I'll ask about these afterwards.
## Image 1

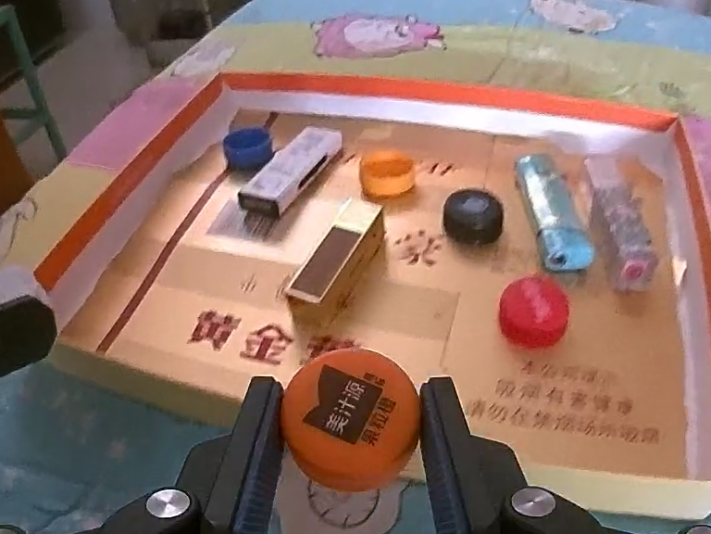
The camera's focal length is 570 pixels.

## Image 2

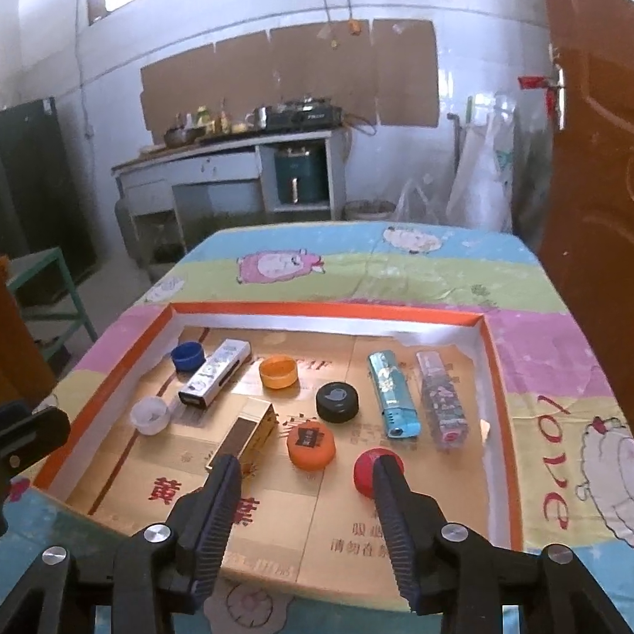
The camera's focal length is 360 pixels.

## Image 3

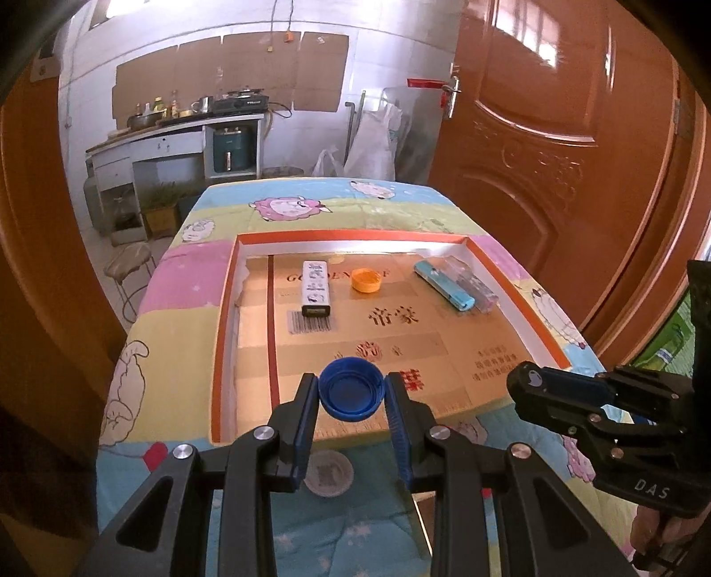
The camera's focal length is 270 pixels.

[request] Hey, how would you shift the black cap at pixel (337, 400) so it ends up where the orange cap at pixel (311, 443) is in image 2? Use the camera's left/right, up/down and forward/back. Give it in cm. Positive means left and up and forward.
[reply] (1.8, -2.4, -2.5)
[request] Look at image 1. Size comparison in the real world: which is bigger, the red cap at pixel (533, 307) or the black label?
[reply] red cap
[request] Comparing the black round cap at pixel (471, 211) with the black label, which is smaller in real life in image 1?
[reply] black label
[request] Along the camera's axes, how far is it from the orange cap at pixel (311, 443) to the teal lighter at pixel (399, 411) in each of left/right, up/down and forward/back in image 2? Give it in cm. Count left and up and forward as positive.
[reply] (-5.8, 1.8, 1.3)
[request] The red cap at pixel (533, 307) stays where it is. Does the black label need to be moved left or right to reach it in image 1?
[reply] right
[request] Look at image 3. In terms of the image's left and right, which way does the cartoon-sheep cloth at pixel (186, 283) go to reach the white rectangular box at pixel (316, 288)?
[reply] right
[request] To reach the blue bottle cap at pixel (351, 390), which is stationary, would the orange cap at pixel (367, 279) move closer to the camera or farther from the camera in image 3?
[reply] closer
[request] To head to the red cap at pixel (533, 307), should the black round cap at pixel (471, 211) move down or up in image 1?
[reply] down
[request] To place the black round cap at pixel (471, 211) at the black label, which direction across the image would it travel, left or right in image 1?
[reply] left
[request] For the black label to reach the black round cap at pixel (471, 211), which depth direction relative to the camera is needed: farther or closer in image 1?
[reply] farther
